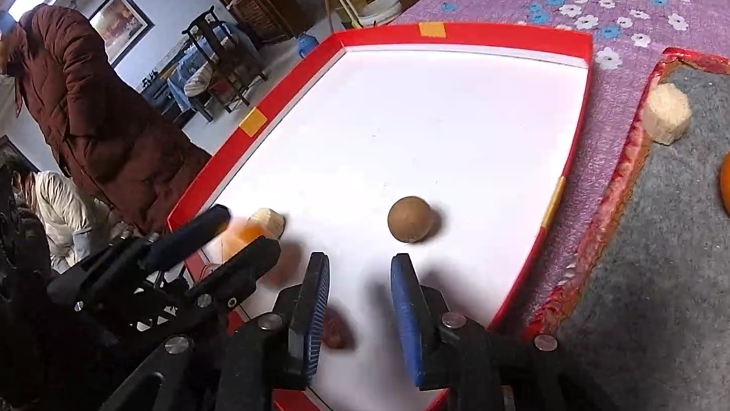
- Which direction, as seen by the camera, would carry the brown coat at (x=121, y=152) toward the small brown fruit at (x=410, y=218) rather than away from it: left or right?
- Right
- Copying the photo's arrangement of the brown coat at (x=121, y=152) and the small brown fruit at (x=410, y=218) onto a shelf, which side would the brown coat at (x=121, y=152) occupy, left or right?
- Left
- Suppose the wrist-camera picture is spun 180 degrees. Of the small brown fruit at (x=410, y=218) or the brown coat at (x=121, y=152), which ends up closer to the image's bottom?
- The brown coat
